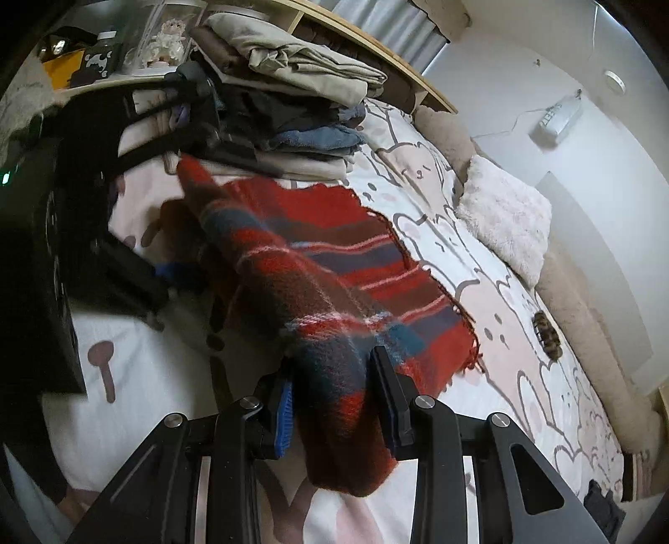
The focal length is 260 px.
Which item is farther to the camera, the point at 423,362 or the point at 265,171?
the point at 265,171

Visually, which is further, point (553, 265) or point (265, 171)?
point (553, 265)

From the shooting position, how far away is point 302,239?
0.205 m

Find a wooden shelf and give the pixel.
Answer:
[376,45]

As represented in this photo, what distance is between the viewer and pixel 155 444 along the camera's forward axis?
4.9 centimetres

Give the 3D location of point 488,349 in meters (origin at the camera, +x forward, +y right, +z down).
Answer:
(0.335, 0.233, 0.098)

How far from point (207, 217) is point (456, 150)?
1.009 metres

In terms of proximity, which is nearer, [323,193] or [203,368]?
[203,368]

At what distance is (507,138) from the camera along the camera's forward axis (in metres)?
0.913

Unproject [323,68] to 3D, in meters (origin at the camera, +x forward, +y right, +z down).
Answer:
(0.229, -0.016, -0.260)

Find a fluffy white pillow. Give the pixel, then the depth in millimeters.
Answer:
[506,213], 665 millimeters

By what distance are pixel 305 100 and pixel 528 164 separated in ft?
3.910

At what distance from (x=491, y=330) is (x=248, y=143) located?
460mm

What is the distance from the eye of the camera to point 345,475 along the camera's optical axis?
0.084m

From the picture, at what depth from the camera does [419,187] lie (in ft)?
2.079

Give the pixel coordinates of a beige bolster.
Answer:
(586, 301)

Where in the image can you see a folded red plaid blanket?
(317, 285)

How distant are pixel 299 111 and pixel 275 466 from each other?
35.5 centimetres

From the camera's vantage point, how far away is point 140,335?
13.6 cm

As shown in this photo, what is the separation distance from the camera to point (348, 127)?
384 millimetres

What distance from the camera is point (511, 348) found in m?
0.380

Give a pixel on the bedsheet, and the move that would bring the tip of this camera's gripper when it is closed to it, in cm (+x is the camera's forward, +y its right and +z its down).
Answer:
(522, 376), offset (21.5, 32.5, 12.4)
